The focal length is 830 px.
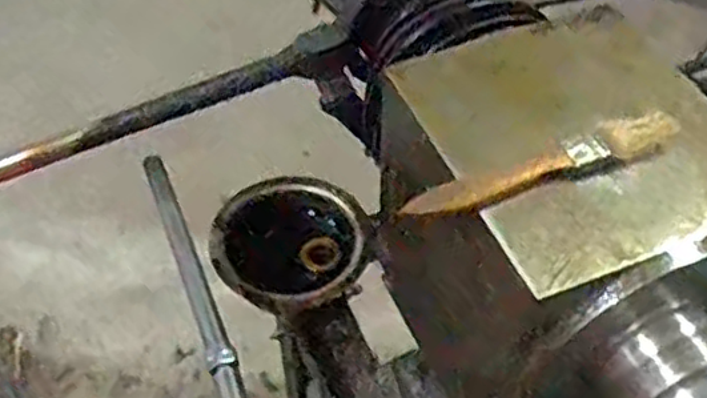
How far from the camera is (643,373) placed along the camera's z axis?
407 millimetres

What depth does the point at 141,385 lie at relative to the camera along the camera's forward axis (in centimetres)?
147.5

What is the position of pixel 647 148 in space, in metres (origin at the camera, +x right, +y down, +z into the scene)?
(0.149, -0.026, 0.421)

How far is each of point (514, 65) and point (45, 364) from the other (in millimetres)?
1215

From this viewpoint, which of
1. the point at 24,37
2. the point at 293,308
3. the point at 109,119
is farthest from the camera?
the point at 293,308

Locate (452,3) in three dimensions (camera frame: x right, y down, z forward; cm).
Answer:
(7.4, -14.8, 62.6)

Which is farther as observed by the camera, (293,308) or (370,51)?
(293,308)

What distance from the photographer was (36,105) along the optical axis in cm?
52.3

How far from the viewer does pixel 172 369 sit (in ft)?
4.801

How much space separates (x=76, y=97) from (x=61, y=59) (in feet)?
0.169

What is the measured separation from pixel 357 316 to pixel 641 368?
31.1 centimetres

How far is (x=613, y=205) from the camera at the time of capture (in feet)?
1.346

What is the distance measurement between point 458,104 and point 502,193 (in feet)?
0.292

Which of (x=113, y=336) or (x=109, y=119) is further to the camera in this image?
(x=113, y=336)

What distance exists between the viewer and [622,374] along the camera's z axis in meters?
0.414

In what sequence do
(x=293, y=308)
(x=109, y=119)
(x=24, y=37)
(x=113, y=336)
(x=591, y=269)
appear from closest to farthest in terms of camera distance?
(x=591, y=269) → (x=24, y=37) → (x=109, y=119) → (x=293, y=308) → (x=113, y=336)

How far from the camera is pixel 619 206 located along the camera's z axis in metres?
0.409

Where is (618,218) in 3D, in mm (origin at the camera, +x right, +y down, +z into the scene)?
(130, 10, 407)

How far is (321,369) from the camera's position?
27.53 inches

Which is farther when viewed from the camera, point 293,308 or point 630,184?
point 293,308

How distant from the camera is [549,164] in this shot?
0.413m

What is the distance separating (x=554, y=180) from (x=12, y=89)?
32.0cm

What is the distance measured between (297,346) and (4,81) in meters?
0.330
